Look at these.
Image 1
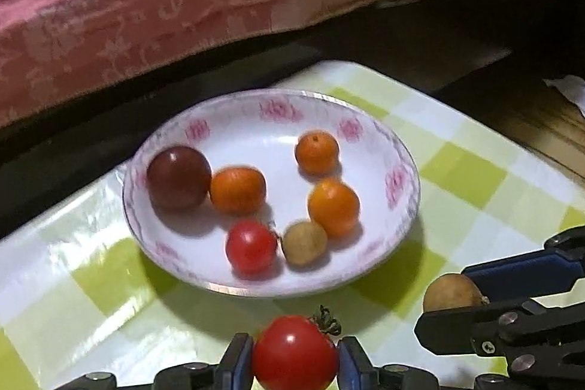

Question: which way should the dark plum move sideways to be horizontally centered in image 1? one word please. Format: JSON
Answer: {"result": "right"}

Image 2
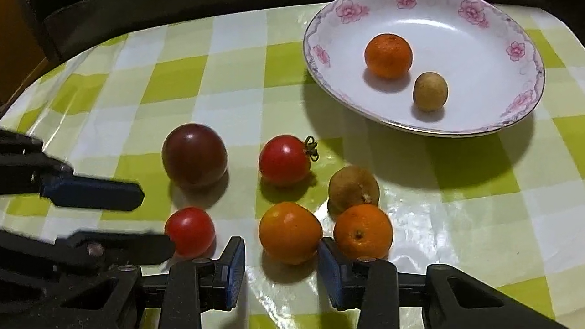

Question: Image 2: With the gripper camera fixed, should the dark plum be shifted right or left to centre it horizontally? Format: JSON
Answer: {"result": "right"}

